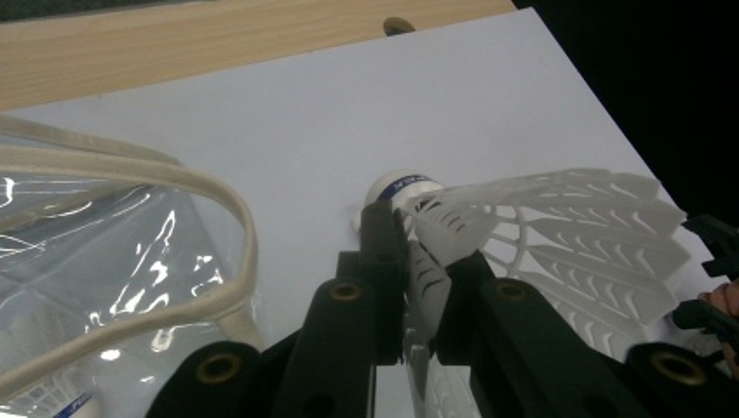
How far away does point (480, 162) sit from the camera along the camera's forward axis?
0.44m

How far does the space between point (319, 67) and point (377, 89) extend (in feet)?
0.22

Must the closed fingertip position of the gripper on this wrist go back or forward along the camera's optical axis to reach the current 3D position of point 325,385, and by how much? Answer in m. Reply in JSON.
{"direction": "back", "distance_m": 0.063}

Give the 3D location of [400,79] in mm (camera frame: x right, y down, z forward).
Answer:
(35, -152, 440)

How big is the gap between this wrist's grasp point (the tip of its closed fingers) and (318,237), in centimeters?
23.4

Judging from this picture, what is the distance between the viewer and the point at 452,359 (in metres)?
0.08

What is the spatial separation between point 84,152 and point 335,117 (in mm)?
216

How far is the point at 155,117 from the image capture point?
0.33 meters

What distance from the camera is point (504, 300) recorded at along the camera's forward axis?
0.07 meters

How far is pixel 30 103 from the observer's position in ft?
1.02

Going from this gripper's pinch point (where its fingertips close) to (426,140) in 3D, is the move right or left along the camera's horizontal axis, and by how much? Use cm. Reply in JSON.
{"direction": "right", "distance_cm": 5.3}

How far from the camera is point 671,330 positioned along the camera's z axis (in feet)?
1.42

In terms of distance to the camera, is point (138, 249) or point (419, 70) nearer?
point (138, 249)

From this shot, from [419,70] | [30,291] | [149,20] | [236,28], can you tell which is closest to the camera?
[30,291]

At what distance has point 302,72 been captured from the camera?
1.291 feet

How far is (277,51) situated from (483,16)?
0.34 meters

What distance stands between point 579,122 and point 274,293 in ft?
1.56

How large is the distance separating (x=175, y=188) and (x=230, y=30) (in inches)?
7.97

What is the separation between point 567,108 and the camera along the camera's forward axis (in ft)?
1.75

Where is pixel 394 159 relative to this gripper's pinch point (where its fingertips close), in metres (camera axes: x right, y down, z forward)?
(0.016, -0.060, 0.285)

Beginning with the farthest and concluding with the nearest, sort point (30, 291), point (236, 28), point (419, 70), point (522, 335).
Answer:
point (419, 70), point (236, 28), point (30, 291), point (522, 335)

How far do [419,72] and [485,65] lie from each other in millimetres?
110

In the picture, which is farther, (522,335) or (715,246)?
(715,246)

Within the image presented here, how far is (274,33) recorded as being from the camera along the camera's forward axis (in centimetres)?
42.5

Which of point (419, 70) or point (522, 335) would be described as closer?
point (522, 335)

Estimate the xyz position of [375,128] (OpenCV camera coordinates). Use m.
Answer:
(0.006, -0.087, 0.404)

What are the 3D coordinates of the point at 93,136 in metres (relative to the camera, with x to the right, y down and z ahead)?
(-0.220, -0.058, 0.299)
